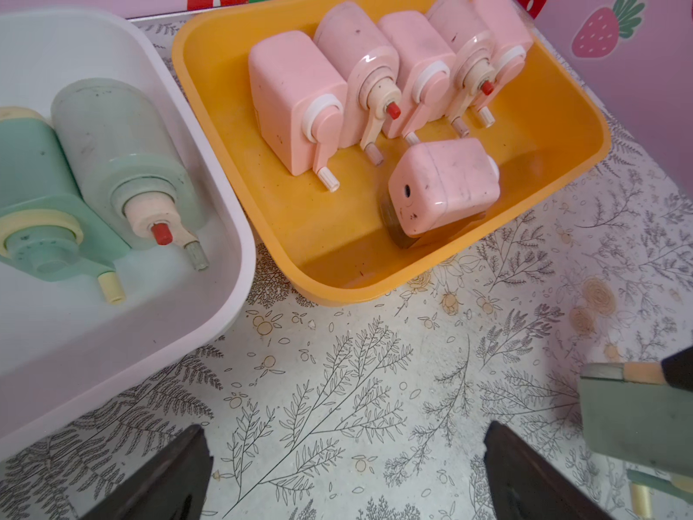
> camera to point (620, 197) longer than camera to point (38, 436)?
yes
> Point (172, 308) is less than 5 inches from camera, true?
no
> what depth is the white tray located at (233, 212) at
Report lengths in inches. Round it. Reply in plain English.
The white tray located at (233, 212) has a depth from the camera of 7 inches.
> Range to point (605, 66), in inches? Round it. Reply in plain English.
The distance between the camera and point (605, 66) comes out to 18 inches.
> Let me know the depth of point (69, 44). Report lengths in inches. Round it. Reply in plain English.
Point (69, 44) lies at roughly 9 inches from the camera.
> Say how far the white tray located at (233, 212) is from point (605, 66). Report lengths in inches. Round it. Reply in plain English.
The Euclidean distance from the white tray located at (233, 212) to point (605, 66) measures 24 inches.
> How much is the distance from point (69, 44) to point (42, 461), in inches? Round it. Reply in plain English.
The direct distance between point (69, 44) and point (42, 461) works out to 10 inches.
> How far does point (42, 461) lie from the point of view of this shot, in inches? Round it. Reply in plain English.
From the viewpoint of this photo, point (42, 461) is 7 inches away.
